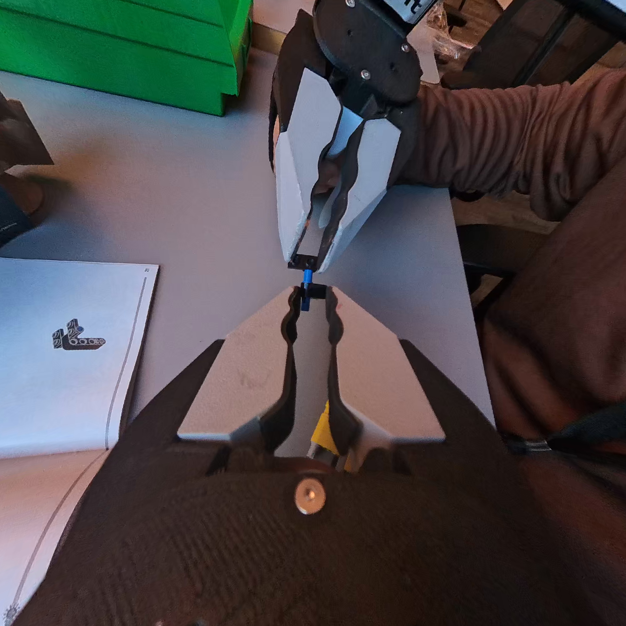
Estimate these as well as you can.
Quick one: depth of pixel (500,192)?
approximately 336mm
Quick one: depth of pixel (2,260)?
approximately 170mm
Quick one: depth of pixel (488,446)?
approximately 62mm
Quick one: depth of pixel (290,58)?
approximately 137mm
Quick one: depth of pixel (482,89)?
approximately 279mm
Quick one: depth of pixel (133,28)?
approximately 227mm
